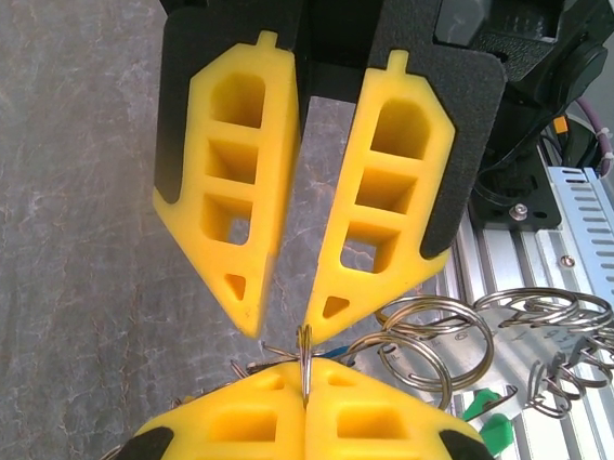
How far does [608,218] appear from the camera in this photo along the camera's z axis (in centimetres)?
35.1

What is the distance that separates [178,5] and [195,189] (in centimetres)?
5.3

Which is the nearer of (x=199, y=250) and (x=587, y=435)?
(x=199, y=250)

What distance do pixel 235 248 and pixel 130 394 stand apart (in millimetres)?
228

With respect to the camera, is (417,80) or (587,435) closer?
(417,80)

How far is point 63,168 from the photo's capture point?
14.86 inches

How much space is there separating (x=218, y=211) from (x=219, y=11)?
0.134 feet

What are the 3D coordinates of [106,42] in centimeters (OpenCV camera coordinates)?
(-23.6, -22.1, 49.1)

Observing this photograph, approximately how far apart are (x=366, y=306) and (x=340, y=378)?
0.016m

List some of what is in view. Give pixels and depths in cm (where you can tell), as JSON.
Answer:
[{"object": "keyring", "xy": [307, 344]}, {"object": "green tag", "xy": [488, 418]}, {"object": "blue tag", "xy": [337, 351]}, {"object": "aluminium rail", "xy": [597, 234], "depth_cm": 34.2}]

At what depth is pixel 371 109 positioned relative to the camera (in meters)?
0.081

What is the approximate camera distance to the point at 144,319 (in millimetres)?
298

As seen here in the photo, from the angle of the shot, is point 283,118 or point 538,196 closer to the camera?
point 283,118

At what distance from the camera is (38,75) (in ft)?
1.490

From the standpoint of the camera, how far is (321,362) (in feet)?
0.289

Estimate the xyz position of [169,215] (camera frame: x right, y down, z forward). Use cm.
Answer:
(-2.9, -0.3, 8.9)

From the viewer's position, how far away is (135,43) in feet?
1.608

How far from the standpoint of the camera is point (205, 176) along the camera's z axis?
87 millimetres
